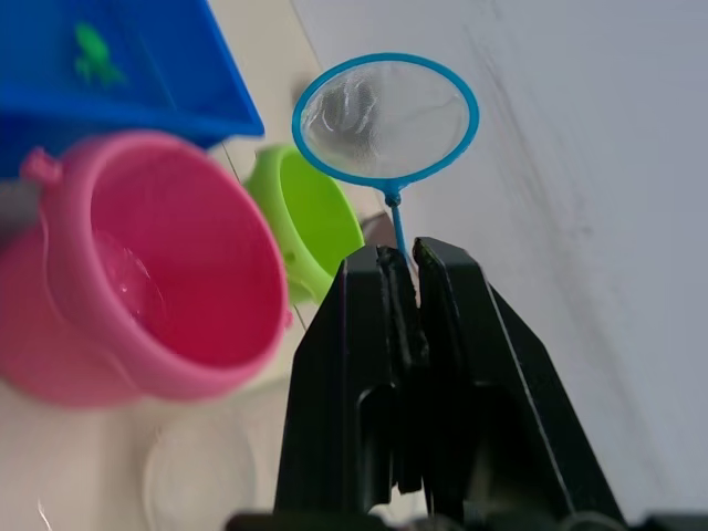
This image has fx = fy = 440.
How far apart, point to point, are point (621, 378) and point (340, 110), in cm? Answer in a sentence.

Taking depth into account, point (621, 378) and point (340, 110) are 71.8 centimetres apart.

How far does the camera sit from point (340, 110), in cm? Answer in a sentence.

In camera coordinates, point (340, 110) has a depth of 17.9 centimetres.

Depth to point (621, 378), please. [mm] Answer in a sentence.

The range from the camera to point (621, 378) is 690 millimetres.

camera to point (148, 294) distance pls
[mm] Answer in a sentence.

Looking through the camera, point (148, 294) is about 238 millimetres away.

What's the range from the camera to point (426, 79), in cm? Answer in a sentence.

Point (426, 79) is at a depth of 18.0 centimetres.

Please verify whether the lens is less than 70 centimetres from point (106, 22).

Yes.

